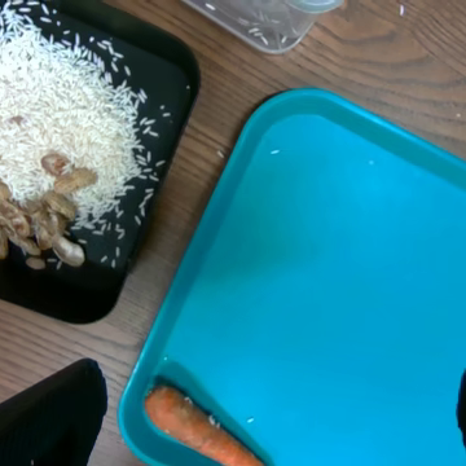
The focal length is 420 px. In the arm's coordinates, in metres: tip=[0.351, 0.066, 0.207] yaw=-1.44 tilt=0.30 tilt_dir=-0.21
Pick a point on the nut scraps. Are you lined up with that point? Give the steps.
Nut scraps: at (12, 214)
Spot straight below the gripper: (251, 231)
Error right in the picture ≈ -0.159 m
Error up in the picture ≈ 0.014 m
Picture right, in the arm's axes = (cos(yaw), sin(yaw)) = (cos(-1.44), sin(-1.44)) = (0.130, -0.991)
Picture up, in the arm's axes = (-sin(yaw), cos(yaw)) = (0.991, 0.130)
Move = error right * picture right + error up * picture up = -0.159 * (0.130, -0.991) + 0.014 * (0.991, 0.130) = (-0.007, 0.159) m
Goal = tip + move = (0.351, 0.066) + (-0.007, 0.159) = (0.344, 0.225) m
Distance to move = sqrt((-0.007)^2 + 0.159^2) = 0.159 m
Lined up (within 0.02 m)? 0.159 >= 0.02, so no
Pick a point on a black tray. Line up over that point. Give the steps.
Black tray: at (64, 277)
Spot straight below the gripper: (251, 231)
Error right in the picture ≈ -0.132 m
Error up in the picture ≈ -0.032 m
Picture right, in the arm's axes = (cos(yaw), sin(yaw)) = (cos(-1.44), sin(-1.44)) = (0.130, -0.991)
Picture up, in the arm's axes = (-sin(yaw), cos(yaw)) = (0.991, 0.130)
Move = error right * picture right + error up * picture up = -0.132 * (0.130, -0.991) + (-0.032) * (0.991, 0.130) = (-0.049, 0.127) m
Goal = tip + move = (0.351, 0.066) + (-0.049, 0.127) = (0.302, 0.193) m
Distance to move = sqrt((-0.049)^2 + 0.127^2) = 0.136 m
Lined up to begin with (within 0.02 m)? 0.136 >= 0.02, so no
